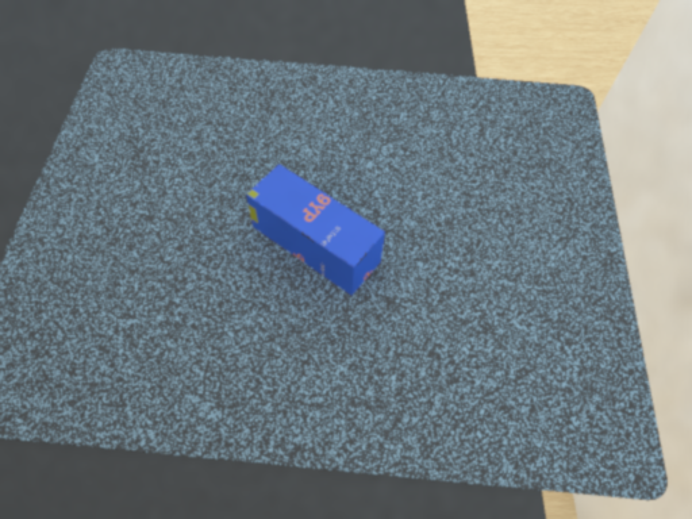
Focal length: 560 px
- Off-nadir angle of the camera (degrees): 30 deg
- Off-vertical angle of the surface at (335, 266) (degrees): 0 deg
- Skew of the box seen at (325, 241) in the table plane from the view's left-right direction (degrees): 38 deg
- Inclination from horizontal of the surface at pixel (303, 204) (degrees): 0 deg
